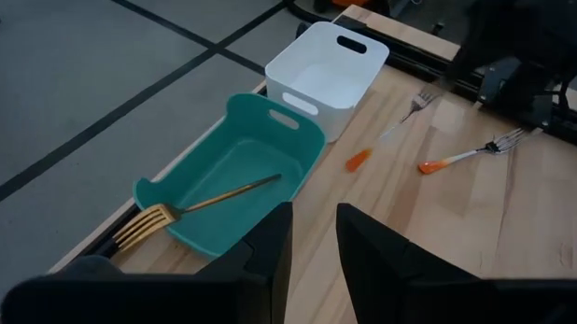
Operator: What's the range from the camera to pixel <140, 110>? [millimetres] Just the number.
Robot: 1587
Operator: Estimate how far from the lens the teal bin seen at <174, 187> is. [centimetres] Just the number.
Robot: 35.9
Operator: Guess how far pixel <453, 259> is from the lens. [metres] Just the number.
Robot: 0.372
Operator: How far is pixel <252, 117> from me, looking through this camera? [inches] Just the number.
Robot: 16.6
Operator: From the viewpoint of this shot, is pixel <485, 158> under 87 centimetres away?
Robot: Yes.
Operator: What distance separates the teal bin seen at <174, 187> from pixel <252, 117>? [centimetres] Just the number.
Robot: 14.0
